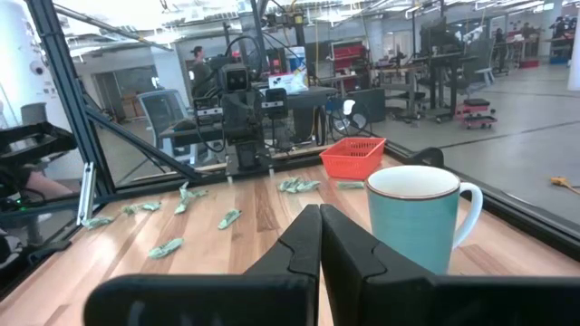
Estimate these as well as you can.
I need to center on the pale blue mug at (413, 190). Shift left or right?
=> right
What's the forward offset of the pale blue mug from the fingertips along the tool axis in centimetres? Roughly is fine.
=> 17 centimetres
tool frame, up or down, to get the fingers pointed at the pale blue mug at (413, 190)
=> down
